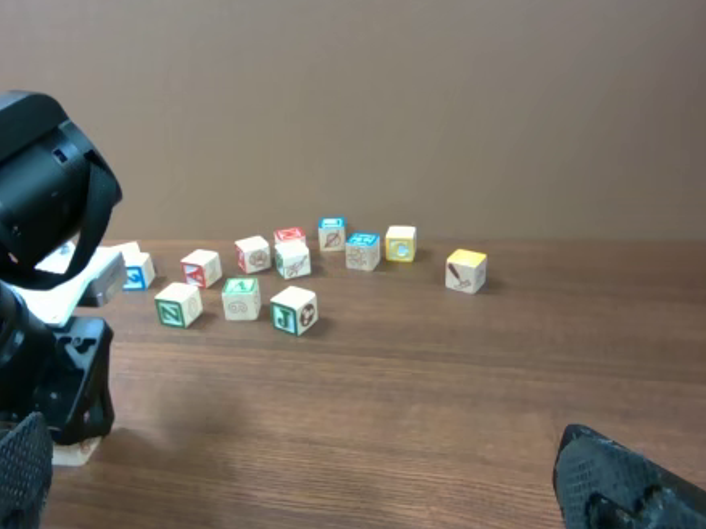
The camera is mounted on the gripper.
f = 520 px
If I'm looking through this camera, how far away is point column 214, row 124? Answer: 599 millimeters
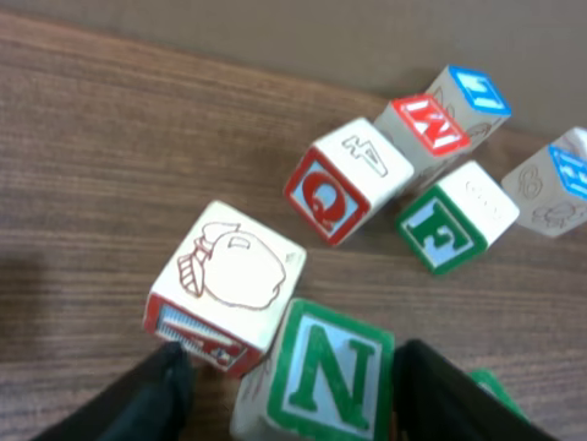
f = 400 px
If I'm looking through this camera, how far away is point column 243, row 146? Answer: 161 millimeters
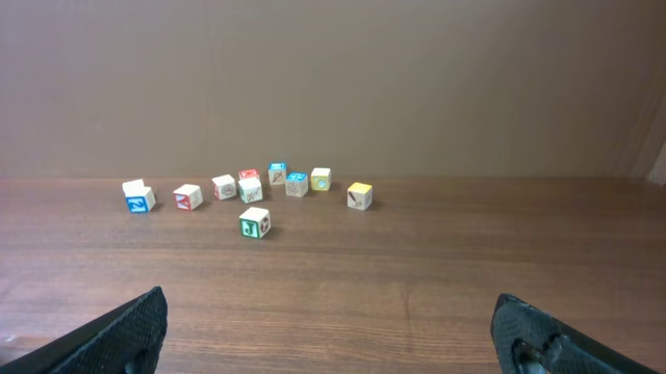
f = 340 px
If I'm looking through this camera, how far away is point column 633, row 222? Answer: 479 millimeters
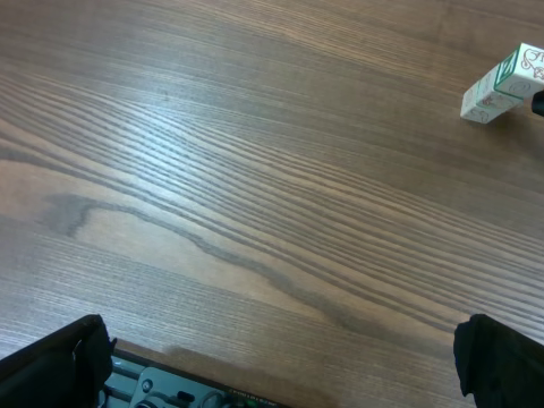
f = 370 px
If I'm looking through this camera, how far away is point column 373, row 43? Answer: 396 millimeters
